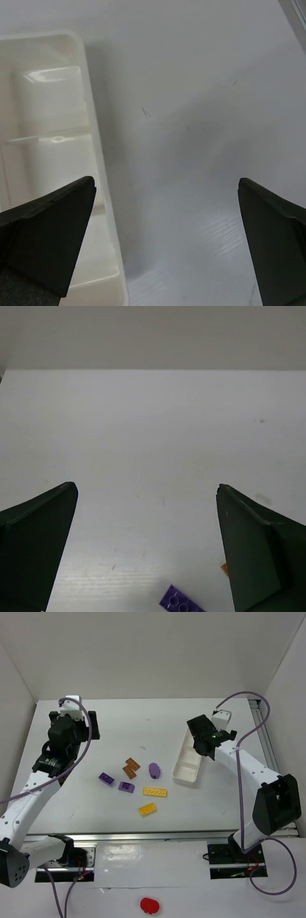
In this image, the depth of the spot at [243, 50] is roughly 12.3 in.
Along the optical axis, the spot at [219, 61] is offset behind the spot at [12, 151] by 1.9 in.
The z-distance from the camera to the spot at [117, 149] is 11.6 in.
